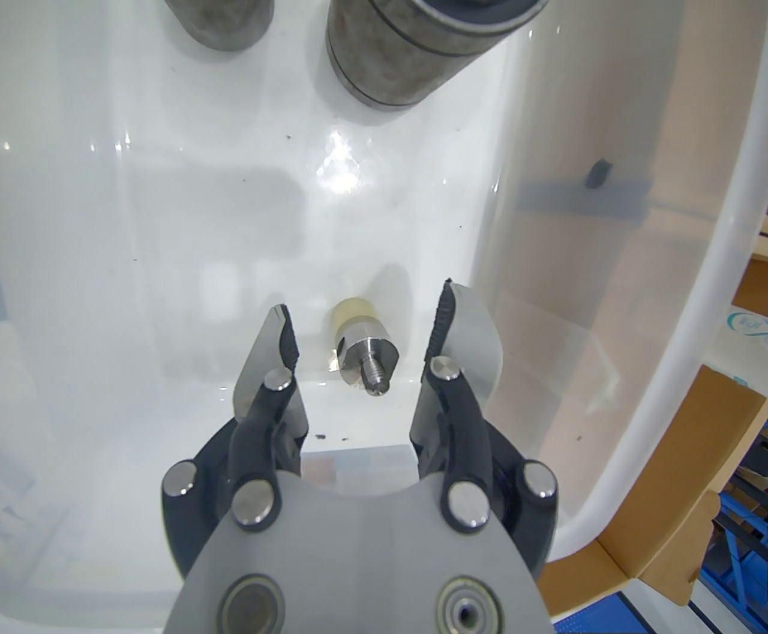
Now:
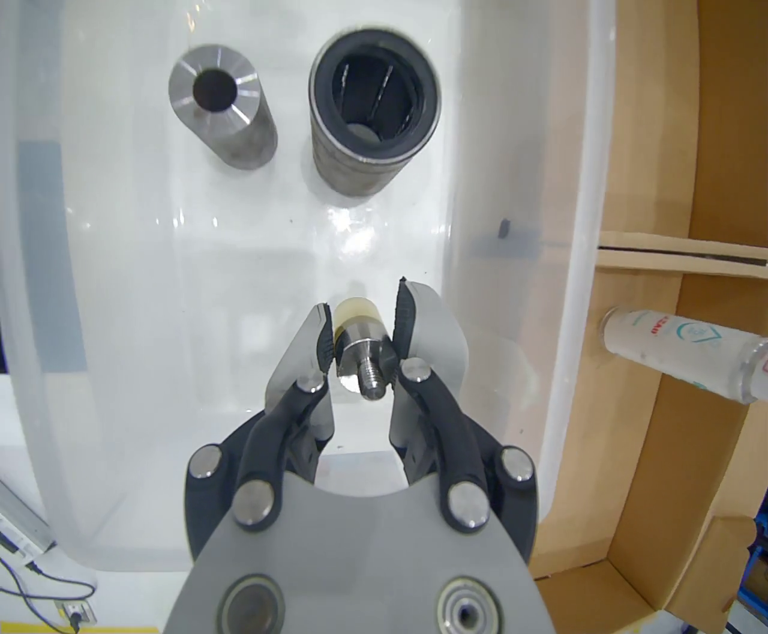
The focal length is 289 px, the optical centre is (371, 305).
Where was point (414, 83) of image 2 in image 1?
out of view
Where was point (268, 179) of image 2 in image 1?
[257, 68]
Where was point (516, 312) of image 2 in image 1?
[601, 292]
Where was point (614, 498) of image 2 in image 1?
hidden
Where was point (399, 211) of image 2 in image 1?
[437, 137]
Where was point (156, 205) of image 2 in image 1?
[90, 99]
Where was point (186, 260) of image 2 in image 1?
[136, 185]
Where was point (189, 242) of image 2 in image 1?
[140, 158]
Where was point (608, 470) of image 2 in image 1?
hidden
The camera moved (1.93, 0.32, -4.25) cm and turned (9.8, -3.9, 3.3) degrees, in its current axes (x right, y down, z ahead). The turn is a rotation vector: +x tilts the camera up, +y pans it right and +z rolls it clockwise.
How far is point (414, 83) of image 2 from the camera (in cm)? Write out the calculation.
Match in image 1: out of view, so can't triangulate
Depth by eye ≈ 11.1 cm
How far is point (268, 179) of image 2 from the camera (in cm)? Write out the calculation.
Match in image 1: (257, 68)
Lens distortion: too large to triangulate
Depth by eye ≈ 17.2 cm
